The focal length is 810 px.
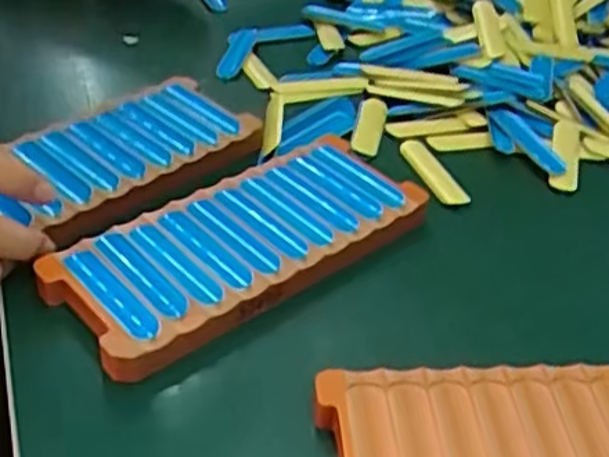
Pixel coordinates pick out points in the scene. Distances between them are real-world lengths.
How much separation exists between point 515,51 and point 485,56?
0.023m

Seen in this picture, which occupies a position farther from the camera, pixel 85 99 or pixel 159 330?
pixel 85 99

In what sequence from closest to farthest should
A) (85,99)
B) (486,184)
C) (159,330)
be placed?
(159,330) → (486,184) → (85,99)

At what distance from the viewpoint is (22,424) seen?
320 millimetres

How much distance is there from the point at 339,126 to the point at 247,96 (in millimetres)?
102

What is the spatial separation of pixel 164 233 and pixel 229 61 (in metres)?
0.216

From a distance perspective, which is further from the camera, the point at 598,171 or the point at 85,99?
the point at 85,99

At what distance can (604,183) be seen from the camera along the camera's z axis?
45.7 cm

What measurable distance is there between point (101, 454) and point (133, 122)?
0.601ft

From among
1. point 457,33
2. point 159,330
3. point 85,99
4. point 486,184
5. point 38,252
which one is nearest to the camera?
point 159,330

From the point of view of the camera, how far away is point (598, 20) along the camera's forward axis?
1.979 ft

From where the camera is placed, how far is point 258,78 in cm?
55.7

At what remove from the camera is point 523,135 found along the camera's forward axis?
478mm

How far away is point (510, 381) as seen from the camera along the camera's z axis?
1.026 feet

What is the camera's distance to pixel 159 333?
0.321 meters

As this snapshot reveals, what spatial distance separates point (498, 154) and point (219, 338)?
0.218m

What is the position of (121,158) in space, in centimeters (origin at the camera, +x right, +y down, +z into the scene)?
(-9.4, -3.6, 41.6)

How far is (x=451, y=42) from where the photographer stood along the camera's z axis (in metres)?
0.571

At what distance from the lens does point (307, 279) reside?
14.41 inches

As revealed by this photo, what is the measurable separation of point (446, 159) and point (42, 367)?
0.823 feet

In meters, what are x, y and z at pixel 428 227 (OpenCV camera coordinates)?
(0.063, 0.000, 0.412)

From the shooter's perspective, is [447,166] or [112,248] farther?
[447,166]

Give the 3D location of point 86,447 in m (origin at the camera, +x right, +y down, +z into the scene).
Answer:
(-0.088, 0.089, 0.328)
